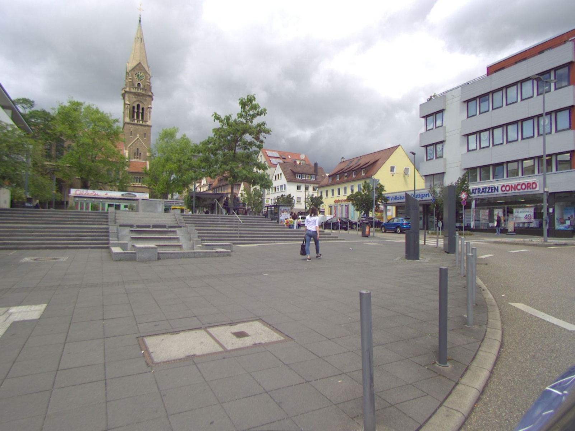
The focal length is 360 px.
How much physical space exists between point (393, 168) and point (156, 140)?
1810 inches

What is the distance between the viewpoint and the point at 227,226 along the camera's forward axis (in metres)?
19.7

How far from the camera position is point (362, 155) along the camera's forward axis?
67.5 m

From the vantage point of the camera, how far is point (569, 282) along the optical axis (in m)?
8.33

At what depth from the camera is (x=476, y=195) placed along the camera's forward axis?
35.1 meters

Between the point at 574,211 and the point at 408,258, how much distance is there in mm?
24493

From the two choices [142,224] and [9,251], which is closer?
[9,251]

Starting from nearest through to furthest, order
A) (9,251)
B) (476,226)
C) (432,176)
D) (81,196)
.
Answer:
(9,251)
(476,226)
(432,176)
(81,196)

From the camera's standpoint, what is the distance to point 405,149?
59634 mm

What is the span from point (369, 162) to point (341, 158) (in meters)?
13.7

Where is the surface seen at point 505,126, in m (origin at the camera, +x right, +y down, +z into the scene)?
(21.48, -8.49, 36.21)

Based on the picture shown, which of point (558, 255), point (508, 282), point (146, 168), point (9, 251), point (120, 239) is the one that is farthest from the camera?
point (146, 168)

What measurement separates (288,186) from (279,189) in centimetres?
361

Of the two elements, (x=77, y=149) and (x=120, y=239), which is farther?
(x=77, y=149)

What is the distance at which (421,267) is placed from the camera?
1012 centimetres

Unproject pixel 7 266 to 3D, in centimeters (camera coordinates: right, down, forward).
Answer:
(-735, 129, 903)

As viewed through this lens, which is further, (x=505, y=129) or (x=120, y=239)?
(x=505, y=129)

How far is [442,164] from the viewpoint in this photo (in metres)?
42.3

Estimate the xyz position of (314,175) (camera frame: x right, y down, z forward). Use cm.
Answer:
(597, -860, 7979)

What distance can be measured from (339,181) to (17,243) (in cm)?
5546

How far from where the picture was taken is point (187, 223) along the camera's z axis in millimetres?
19434

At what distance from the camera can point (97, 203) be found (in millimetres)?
56819

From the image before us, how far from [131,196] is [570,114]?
58.3m
